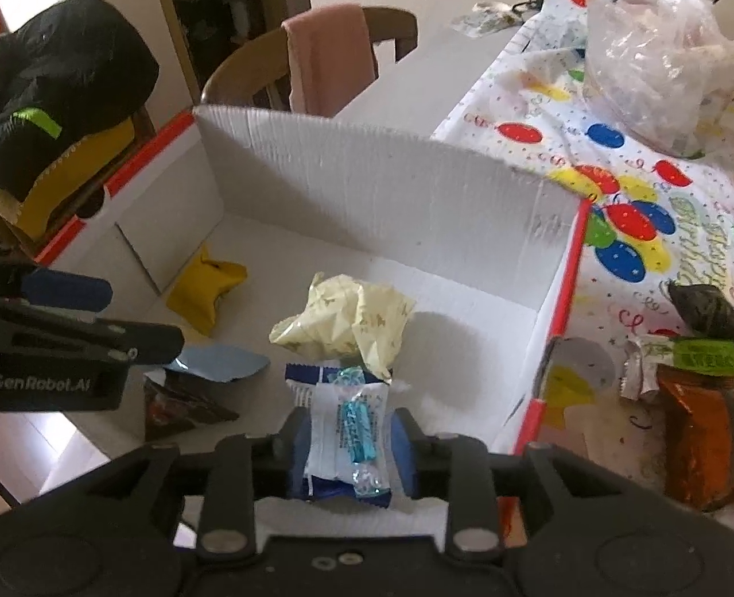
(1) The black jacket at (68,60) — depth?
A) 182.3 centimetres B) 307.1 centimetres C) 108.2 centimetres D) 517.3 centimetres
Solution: C)
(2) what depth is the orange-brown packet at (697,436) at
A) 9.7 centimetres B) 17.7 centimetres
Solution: B)
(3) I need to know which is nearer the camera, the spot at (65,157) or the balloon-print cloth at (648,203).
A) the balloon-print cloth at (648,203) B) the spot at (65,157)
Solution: A)
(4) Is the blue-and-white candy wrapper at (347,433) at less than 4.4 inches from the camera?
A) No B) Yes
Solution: A)
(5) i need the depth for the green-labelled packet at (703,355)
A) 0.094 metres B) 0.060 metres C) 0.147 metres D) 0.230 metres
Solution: D)
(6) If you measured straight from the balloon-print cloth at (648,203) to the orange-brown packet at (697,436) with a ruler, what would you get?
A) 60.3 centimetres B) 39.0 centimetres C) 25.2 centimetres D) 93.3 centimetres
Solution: C)
